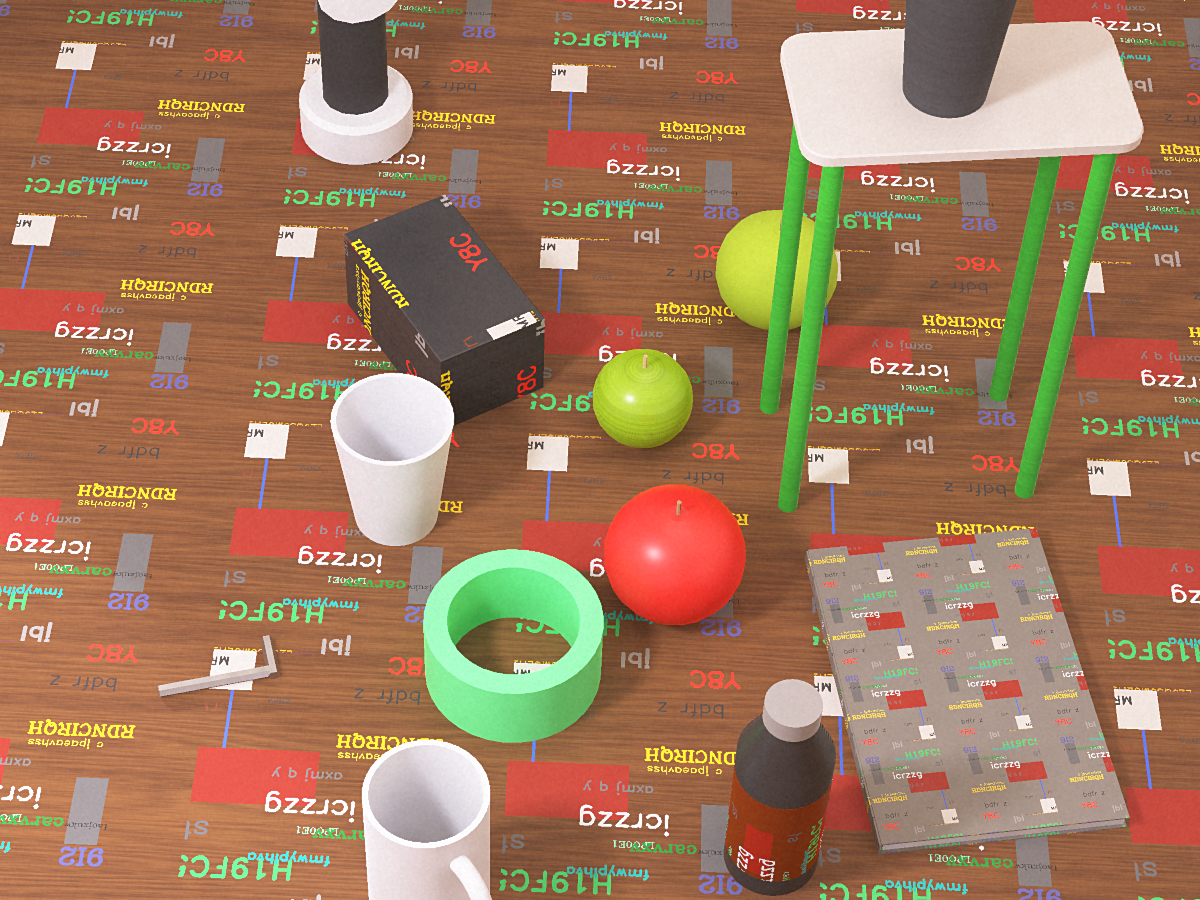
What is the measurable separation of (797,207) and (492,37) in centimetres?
44.1

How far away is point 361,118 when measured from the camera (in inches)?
69.94

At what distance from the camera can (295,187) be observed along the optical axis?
1781 mm

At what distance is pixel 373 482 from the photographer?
5.008ft

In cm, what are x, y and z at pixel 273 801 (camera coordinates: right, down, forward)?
(-18.2, 19.6, 146.2)

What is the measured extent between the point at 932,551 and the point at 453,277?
343 mm

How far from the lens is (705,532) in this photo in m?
1.50

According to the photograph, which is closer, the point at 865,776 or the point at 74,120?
the point at 865,776

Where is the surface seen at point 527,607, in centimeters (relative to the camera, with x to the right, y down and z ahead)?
(-4.3, 9.3, 154.2)

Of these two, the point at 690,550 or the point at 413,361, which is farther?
the point at 413,361

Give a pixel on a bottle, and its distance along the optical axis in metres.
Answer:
(780, 792), 1.356 metres

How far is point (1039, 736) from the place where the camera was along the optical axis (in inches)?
58.85

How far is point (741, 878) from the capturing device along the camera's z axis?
4.697 ft

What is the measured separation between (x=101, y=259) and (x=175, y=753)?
399 mm

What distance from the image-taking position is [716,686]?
1.52 metres

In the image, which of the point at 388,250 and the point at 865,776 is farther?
the point at 388,250

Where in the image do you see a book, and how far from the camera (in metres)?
(962, 692), 1.513 metres

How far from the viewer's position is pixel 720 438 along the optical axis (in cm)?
164.7

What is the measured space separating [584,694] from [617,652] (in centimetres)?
5.2
